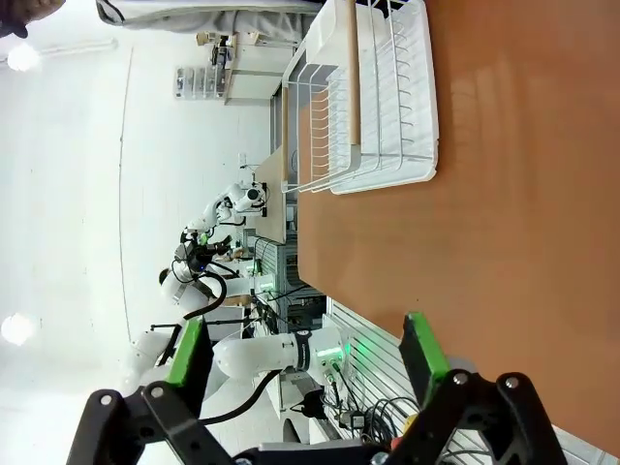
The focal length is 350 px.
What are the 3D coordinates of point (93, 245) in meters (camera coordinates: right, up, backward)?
(-2.233, -0.064, -3.133)

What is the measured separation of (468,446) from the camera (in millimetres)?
518

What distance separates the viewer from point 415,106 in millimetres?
556

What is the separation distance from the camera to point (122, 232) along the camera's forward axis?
10.621ft

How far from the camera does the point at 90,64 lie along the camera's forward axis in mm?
2987

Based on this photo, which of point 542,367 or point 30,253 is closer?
point 542,367

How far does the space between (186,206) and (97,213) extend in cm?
96.5

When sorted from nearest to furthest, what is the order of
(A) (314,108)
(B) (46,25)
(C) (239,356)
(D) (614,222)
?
1. (D) (614,222)
2. (C) (239,356)
3. (A) (314,108)
4. (B) (46,25)

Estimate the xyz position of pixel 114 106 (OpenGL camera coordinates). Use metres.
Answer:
(-2.072, 1.410, -3.125)

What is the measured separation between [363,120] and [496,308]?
509 mm

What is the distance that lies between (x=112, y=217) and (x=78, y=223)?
0.392 meters

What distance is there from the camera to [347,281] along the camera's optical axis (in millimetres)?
880

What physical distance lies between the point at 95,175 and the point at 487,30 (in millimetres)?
3699

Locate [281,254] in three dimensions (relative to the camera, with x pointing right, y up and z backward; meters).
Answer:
(-0.152, -0.078, -1.821)

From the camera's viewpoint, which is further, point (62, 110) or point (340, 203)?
point (62, 110)

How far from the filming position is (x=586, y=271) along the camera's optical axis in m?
0.265

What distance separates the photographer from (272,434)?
3.291 m

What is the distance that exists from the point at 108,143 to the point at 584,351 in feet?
12.745

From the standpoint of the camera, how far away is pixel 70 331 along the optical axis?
3.043m

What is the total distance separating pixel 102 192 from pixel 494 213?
143.90 inches

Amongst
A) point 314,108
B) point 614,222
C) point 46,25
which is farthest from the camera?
point 46,25

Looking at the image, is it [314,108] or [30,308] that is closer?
[314,108]

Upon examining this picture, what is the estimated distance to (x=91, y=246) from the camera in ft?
10.254
